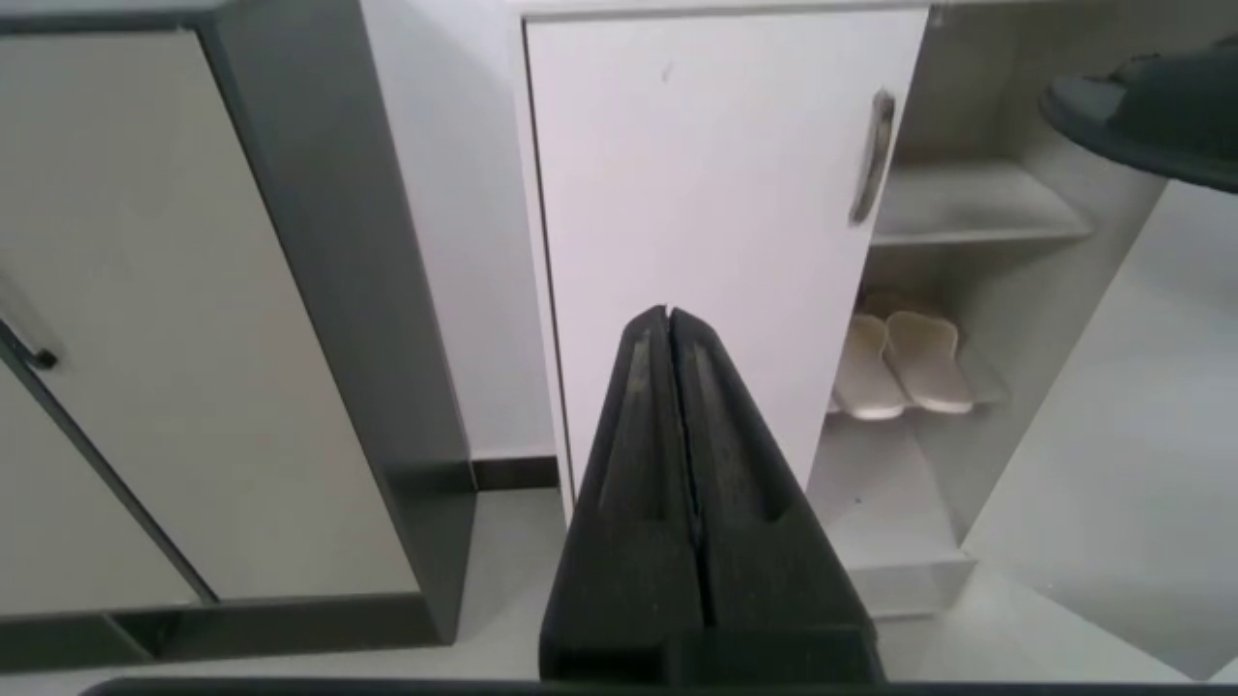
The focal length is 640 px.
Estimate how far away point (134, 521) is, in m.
0.690
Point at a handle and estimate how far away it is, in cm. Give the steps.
Location: (883, 103)
Endpoints: (862, 222), (887, 93)
Span in the image = √((887 − 862)² + (222 − 93)²) = 131 px
True span ≈ 9.8 cm
Distance from the camera = focal length × true span / span in the image = 640 × 9.8 / 131 = 47.9 cm
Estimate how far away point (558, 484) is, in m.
1.130
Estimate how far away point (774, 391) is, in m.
0.623
